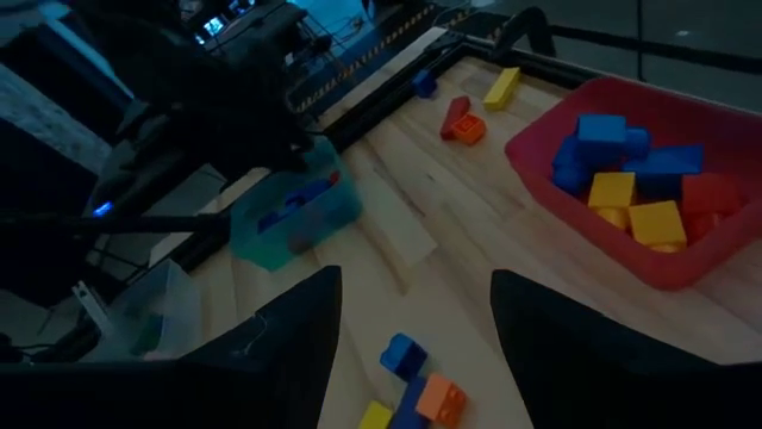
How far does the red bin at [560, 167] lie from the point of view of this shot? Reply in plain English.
Around 37.9 centimeters.
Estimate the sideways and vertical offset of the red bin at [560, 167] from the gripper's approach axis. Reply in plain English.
The gripper should go 16.1 centimeters right and 3.2 centimeters down.
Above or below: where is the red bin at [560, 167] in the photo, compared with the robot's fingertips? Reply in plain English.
In the photo, the red bin at [560, 167] is above the robot's fingertips.
